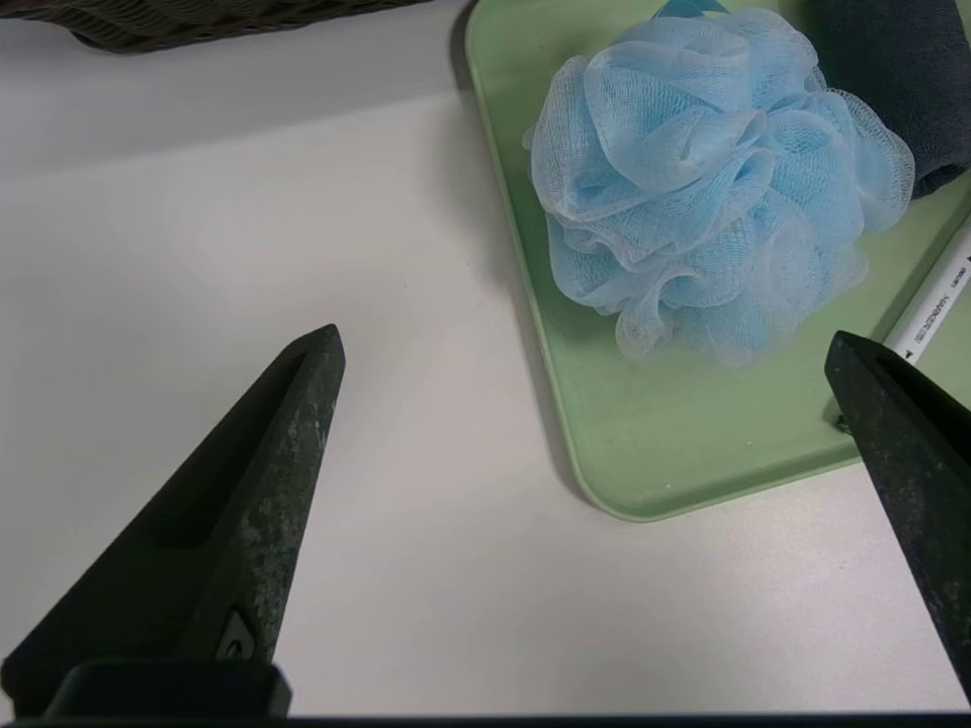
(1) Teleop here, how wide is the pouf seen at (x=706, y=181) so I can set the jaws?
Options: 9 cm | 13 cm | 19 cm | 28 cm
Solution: 13 cm
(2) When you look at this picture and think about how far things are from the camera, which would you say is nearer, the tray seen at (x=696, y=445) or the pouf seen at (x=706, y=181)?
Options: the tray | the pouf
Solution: the pouf
